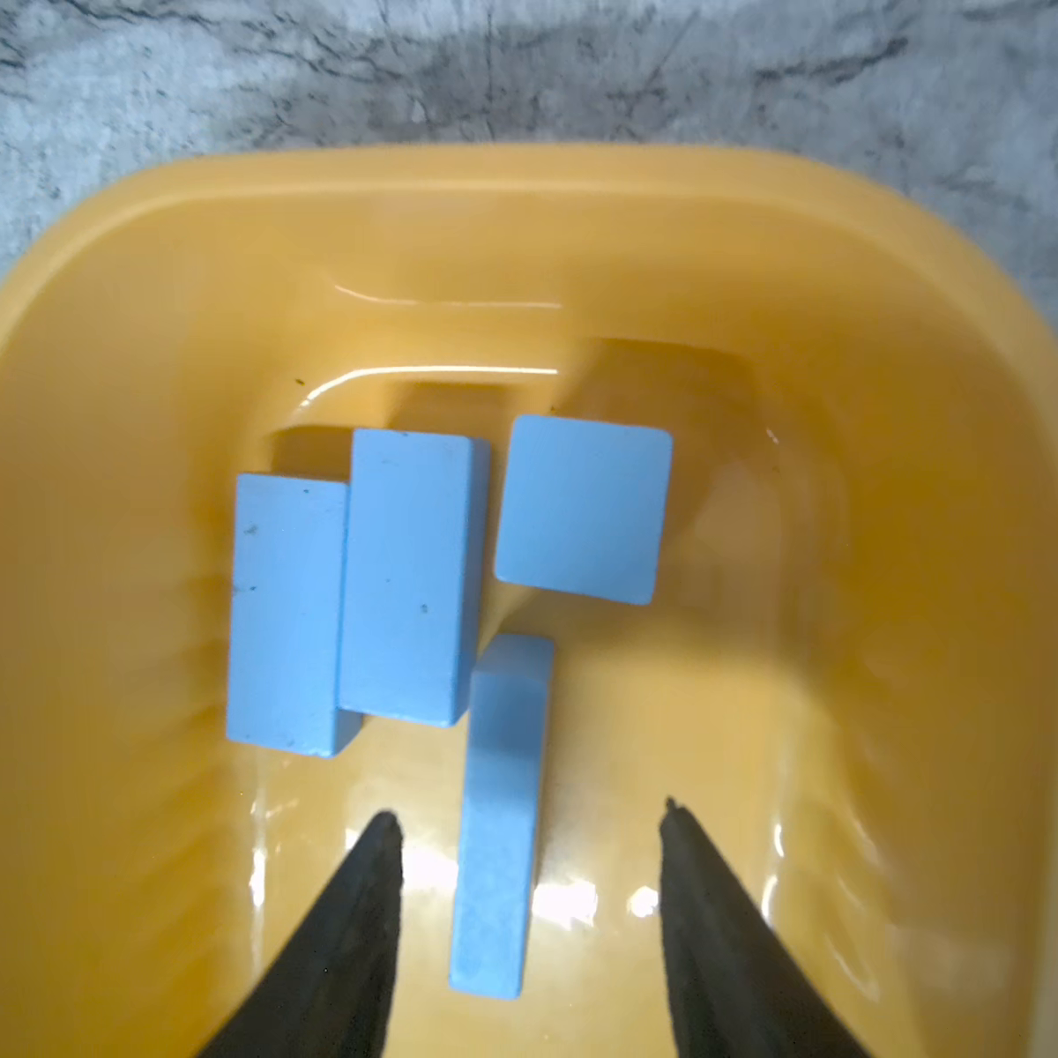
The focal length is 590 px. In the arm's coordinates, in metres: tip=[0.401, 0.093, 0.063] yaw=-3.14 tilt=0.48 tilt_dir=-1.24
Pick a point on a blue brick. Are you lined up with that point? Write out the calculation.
Blue brick: at (515, 666)
Going straight down, the gripper lands at: (568, 739)
Offset right in the image ≈ -0.008 m
Offset up in the image ≈ 0.021 m
Image right, in the arm's axes = (cos(yaw), sin(yaw)) = (cos(-3.14), sin(-3.14)) = (-1.000, -0.002)
Image up, in the arm's axes = (-sin(yaw), cos(yaw)) = (0.002, -1.000)
Move = offset right · image right + offset up · image up = -0.008 · (-1.000, -0.002) + 0.021 · (0.002, -1.000) = (0.008, -0.021) m
Target = tip + move = (0.401, 0.093) + (0.008, -0.021) = (0.409, 0.072) m
Distance to move = √(0.008² + (-0.021)²) = 0.022 m
Lined up (within 0.02 m)? 0.022 ≥ 0.02, so no
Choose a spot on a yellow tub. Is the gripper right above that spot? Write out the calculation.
Yellow tub: at (856, 685)
Going straight down, the gripper lands at: (568, 739)
Offset right in the image ≈ 0.059 m
Offset up in the image ≈ 0.019 m
Image right, in the arm's axes = (cos(yaw), sin(yaw)) = (cos(-3.14), sin(-3.14)) = (-1.000, -0.002)
Image up, in the arm's axes = (-sin(yaw), cos(yaw)) = (0.002, -1.000)
Move = offset right · image right + offset up · image up = 0.059 · (-1.000, -0.002) + 0.019 · (0.002, -1.000) = (-0.059, -0.019) m
Target = tip + move = (0.401, 0.093) + (-0.059, -0.019) = (0.342, 0.074) m
Distance to move = √((-0.059)² + (-0.019)²) = 0.062 m
Lined up (within 0.02 m)? 0.062 ≥ 0.02, so no
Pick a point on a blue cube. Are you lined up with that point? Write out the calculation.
Blue cube: at (585, 472)
Going straight down, the gripper lands at: (568, 739)
Offset right in the image ≈ 0.006 m
Offset up in the image ≈ 0.057 m
Image right, in the arm's axes = (cos(yaw), sin(yaw)) = (cos(-3.14), sin(-3.14)) = (-1.000, -0.002)
Image up, in the arm's axes = (-sin(yaw), cos(yaw)) = (0.002, -1.000)
Move = offset right · image right + offset up · image up = 0.006 · (-1.000, -0.002) + 0.057 · (0.002, -1.000) = (-0.006, -0.057) m
Target = tip + move = (0.401, 0.093) + (-0.006, -0.057) = (0.395, 0.036) m
Distance to move = √((-0.006)² + (-0.057)²) = 0.057 m
Lined up (within 0.02 m)? 0.057 ≥ 0.02, so no
